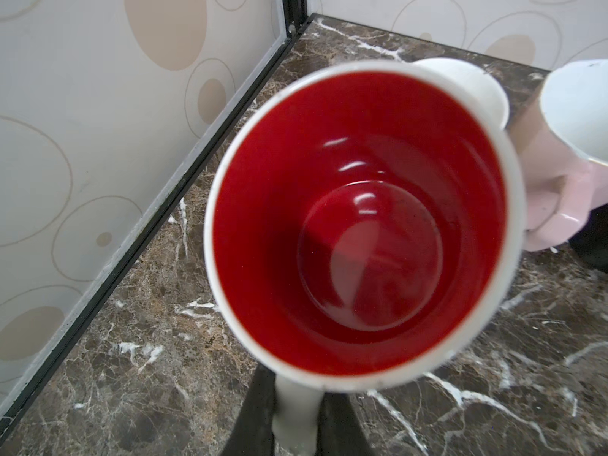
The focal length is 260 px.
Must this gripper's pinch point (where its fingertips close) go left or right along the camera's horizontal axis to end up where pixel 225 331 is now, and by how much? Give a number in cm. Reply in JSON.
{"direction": "left", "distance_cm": 6.9}

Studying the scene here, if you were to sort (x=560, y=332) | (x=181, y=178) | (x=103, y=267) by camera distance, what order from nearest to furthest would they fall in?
(x=560, y=332) < (x=103, y=267) < (x=181, y=178)

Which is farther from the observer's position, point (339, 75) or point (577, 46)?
point (577, 46)

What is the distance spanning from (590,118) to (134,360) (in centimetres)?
41.0

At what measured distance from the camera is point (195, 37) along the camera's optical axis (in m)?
0.305

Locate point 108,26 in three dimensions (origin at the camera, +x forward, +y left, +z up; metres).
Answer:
(0.221, 0.175, 0.168)

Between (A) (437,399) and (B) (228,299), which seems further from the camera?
(A) (437,399)

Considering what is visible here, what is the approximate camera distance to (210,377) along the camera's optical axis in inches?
8.68

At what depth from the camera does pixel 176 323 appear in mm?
239

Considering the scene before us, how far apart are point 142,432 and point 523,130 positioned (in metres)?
0.359

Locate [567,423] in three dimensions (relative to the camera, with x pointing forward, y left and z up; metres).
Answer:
(0.196, -0.194, -0.135)

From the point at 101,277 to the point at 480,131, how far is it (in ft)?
1.279

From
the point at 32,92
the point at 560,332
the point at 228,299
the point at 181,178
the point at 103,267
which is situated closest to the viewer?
the point at 228,299

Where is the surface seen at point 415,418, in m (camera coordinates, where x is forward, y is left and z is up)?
(0.202, -0.086, -0.138)

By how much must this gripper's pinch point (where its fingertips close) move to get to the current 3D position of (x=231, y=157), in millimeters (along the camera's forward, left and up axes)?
(-15, 18, 71)

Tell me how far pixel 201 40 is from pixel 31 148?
21.5cm

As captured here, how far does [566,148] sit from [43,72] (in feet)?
1.203

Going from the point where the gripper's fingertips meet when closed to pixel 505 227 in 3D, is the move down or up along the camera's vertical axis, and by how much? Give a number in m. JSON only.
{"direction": "up", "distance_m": 0.051}

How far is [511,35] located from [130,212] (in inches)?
21.05

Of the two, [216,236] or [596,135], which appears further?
[596,135]

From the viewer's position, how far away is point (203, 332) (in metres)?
0.235

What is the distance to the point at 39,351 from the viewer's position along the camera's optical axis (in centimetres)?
27.2

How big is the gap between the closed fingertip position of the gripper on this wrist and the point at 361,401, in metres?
0.147

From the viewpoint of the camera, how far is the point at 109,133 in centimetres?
25.6

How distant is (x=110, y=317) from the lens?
24.5 cm

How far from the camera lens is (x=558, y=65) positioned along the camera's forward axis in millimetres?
344

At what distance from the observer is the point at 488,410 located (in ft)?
0.660
